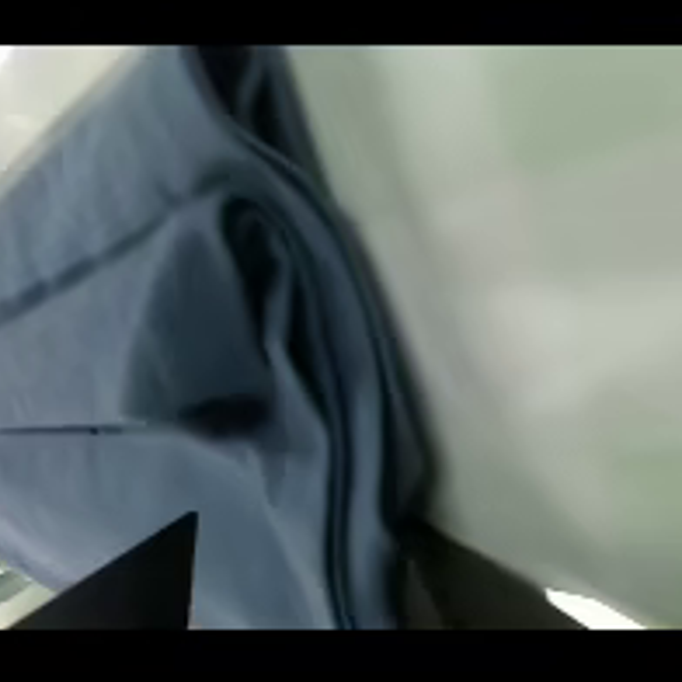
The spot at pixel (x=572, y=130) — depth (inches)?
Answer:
4.6 inches
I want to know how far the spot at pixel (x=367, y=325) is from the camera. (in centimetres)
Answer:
16.0 centimetres
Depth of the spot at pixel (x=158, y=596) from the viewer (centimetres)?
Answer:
15.1 centimetres
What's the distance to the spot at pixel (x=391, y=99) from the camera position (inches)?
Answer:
5.4 inches
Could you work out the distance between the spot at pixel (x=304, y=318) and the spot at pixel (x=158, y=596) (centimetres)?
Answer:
6.3 centimetres
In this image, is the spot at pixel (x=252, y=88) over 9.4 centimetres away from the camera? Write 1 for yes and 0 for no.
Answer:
1
